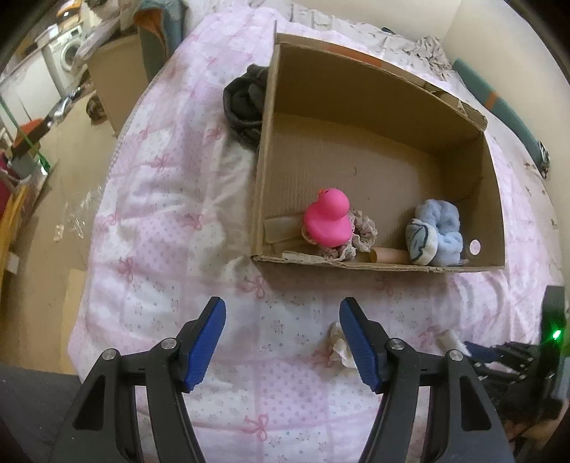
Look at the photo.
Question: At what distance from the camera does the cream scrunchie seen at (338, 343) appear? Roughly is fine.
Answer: Roughly 15 cm

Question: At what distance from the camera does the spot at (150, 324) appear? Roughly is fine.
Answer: Roughly 16 cm

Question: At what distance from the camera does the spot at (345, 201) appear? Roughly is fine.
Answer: Roughly 18 cm

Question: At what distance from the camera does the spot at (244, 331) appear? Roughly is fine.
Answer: Roughly 17 cm

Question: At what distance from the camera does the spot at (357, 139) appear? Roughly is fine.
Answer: Roughly 25 cm

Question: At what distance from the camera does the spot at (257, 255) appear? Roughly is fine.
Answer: Roughly 12 cm

